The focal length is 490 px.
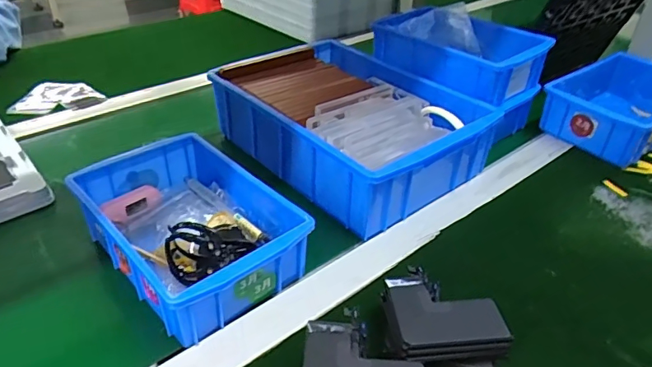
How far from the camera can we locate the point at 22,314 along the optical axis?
1.365 ft

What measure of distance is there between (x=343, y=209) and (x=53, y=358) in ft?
0.93

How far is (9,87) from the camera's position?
807mm

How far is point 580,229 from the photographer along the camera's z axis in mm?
494

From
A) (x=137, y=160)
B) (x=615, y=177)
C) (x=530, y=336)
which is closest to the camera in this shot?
(x=530, y=336)

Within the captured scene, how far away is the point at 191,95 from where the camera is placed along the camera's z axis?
0.70 m

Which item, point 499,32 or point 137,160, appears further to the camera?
point 499,32

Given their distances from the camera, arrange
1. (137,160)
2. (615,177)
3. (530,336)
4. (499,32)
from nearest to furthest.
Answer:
(530,336) < (137,160) < (615,177) < (499,32)

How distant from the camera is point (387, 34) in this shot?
0.63m

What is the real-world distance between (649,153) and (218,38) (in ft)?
2.33

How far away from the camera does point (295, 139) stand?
506 millimetres

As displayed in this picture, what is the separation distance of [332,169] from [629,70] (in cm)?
52.4

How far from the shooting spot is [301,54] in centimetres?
65.6

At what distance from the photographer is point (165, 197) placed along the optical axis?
0.50 meters

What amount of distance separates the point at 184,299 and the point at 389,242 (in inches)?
8.23

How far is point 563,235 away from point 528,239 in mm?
38

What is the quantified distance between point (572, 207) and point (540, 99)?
184 mm

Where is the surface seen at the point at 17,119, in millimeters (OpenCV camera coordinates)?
(-407, -84, 653)

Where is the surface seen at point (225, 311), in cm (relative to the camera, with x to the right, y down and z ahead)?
(-7.8, 9.9, 38.0)

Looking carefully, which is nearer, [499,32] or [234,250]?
[234,250]

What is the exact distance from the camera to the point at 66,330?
42.6 cm

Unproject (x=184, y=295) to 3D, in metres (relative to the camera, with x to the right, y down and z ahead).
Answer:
(-0.096, 0.076, 0.336)

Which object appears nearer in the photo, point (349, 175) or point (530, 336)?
point (530, 336)
